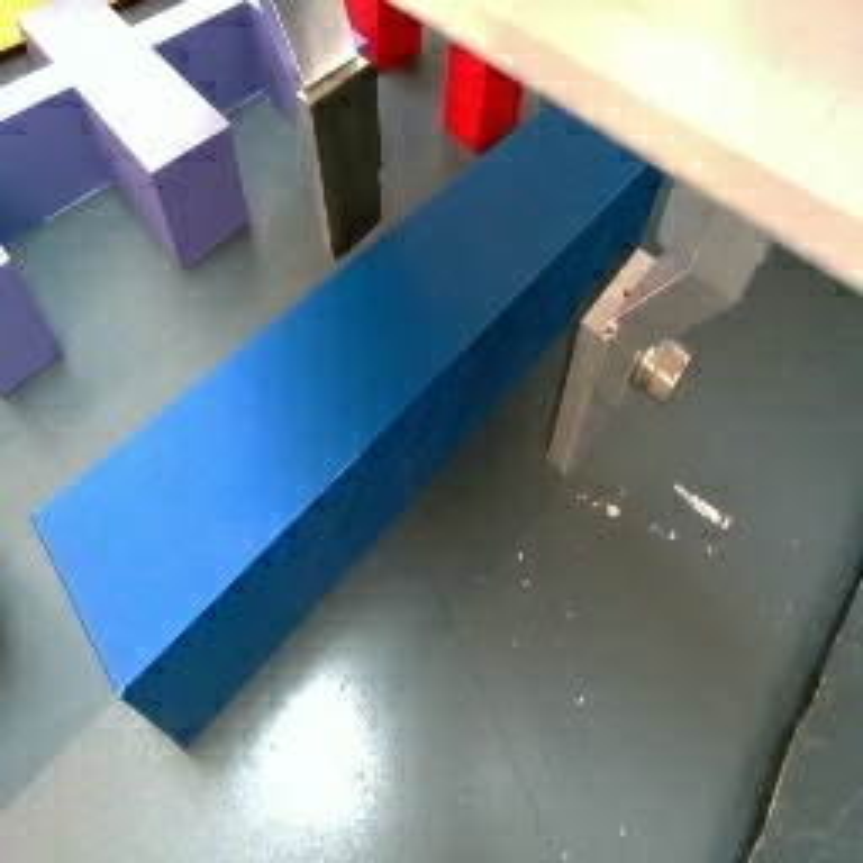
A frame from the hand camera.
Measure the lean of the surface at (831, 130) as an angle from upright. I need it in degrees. 34°.
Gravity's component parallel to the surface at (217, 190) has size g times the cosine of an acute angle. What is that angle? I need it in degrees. 0°.
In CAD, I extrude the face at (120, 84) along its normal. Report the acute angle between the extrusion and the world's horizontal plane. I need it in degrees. 89°.
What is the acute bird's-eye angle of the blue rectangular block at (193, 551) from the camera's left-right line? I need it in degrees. 45°.
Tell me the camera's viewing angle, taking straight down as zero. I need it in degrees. 35°.
